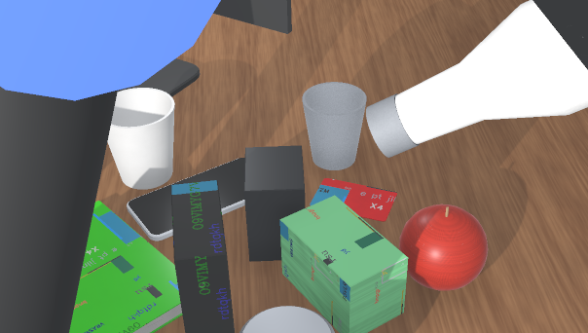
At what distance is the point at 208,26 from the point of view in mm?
1239

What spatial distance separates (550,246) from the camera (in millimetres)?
817

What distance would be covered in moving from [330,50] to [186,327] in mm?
656

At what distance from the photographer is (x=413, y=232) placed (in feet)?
2.437

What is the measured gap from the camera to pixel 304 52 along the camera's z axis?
1166 millimetres

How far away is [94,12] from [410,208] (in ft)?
2.266

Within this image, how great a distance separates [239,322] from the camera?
744 mm

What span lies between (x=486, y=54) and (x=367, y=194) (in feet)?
1.662

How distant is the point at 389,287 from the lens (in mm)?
714

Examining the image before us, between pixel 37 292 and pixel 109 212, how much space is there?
0.597 metres

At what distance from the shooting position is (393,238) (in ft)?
2.736

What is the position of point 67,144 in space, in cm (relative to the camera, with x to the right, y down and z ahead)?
(-6.8, -0.7, 24.4)

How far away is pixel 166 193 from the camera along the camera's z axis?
892mm

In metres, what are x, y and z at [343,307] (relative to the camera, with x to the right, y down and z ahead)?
(0.043, 0.123, 0.704)

